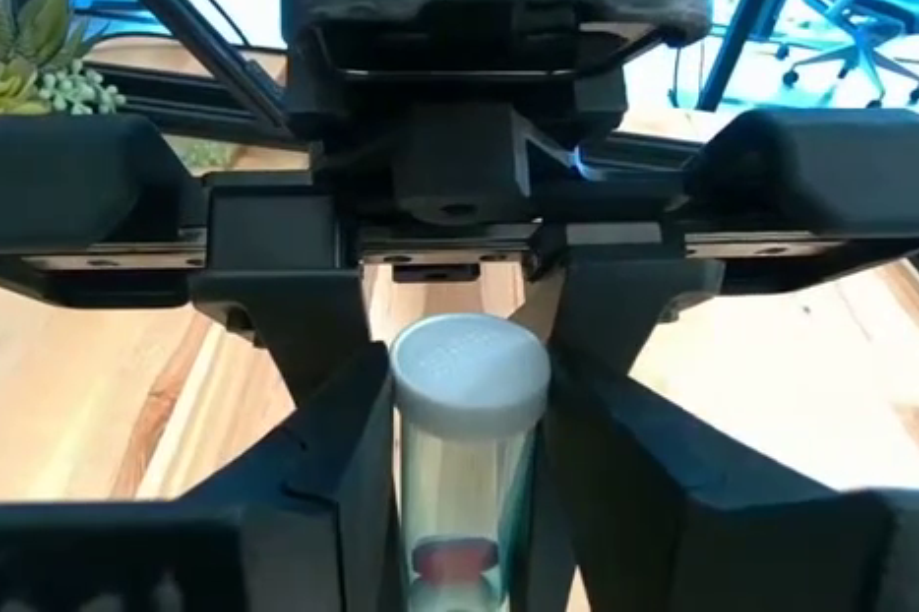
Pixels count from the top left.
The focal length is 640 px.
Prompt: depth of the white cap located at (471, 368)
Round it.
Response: That's 10 cm.

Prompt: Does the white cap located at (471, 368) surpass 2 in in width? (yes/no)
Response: No.

